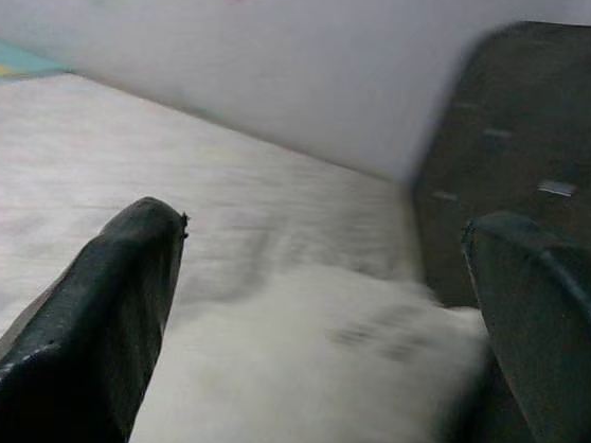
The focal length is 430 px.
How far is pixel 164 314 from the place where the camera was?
0.093 m

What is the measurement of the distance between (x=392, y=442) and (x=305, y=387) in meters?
0.087

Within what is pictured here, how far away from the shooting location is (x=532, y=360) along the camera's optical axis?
0.079 m

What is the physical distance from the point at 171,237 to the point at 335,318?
0.415 metres

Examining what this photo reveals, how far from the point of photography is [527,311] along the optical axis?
0.261 ft

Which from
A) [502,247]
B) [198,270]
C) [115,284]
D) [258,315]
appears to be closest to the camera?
[115,284]

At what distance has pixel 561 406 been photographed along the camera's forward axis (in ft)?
0.235

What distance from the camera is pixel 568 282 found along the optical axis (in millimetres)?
70

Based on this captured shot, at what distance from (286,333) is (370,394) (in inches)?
3.87

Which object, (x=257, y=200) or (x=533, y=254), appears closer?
(x=533, y=254)

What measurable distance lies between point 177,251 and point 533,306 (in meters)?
0.073

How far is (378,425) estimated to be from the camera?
38.3 cm

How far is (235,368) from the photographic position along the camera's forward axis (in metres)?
0.389

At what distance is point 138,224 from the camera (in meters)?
0.084

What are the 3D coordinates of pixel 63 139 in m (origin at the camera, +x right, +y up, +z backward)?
(-0.547, 0.193, -1.009)

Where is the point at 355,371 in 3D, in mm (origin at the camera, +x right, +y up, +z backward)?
(57, -142, -419)

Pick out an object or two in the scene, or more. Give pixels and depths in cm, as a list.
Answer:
- pillow (322, 378): 40.2 cm

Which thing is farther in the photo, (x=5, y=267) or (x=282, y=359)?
(x=5, y=267)
